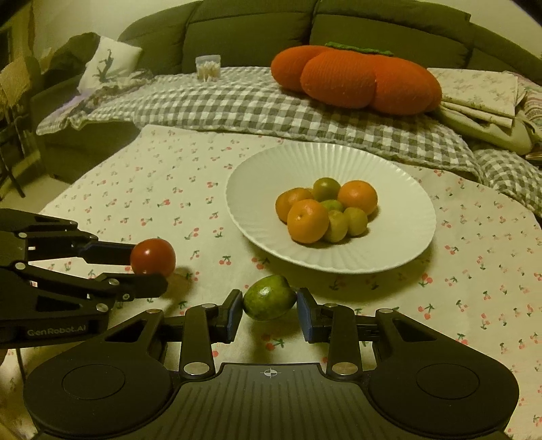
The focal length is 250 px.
Camera-to-green fruit at x=269, y=297 range?
[A] 45 mm [B] 221 mm [C] 130 mm [D] 77 mm
[C]
How wide is the green fruit at x=269, y=297 where the fingers would close on it?
[A] 55 mm [B] 28 mm
[B]
How far does the camera sit from the white ribbed plate at x=399, y=216?
[A] 332 mm [B] 470 mm [C] 667 mm [D] 234 mm
[D]
